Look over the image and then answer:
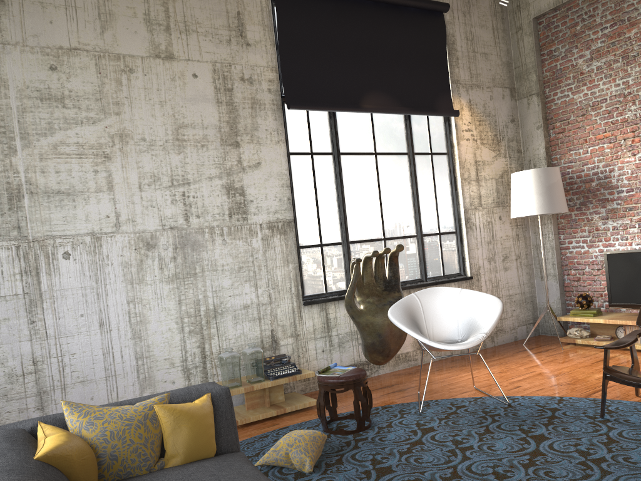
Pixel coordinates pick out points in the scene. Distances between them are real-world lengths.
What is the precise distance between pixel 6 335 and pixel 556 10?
7.43m

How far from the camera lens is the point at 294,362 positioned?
591 cm

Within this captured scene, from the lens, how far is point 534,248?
25.7 feet

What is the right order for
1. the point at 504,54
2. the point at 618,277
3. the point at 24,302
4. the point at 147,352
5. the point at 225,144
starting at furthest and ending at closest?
1. the point at 504,54
2. the point at 618,277
3. the point at 225,144
4. the point at 147,352
5. the point at 24,302

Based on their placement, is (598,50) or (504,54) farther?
(504,54)

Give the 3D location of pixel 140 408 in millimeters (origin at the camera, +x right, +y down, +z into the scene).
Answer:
(-854, 710, 2634)

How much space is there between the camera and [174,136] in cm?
537

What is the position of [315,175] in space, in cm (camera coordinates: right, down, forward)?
(-5, -93, 627)

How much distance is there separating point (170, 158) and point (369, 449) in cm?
323

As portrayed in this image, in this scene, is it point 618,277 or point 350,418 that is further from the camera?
point 618,277

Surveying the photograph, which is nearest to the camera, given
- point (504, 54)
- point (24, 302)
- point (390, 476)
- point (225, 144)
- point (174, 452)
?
point (174, 452)

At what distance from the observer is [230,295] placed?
558 cm

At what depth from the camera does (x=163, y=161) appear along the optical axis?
17.4 ft

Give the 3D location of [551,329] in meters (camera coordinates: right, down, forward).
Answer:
(3.22, 0.99, 7.74)

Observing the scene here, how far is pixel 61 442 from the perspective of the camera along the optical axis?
90.3 inches

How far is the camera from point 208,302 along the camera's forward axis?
17.9ft

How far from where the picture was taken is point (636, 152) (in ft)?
21.6

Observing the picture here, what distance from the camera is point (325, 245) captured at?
247 inches

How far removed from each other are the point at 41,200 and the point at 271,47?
2.83 meters

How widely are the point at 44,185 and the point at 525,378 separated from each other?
4.90 metres

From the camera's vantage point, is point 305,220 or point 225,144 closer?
point 225,144

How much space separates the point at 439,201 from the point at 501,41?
2574 mm

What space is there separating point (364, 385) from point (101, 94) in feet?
11.5
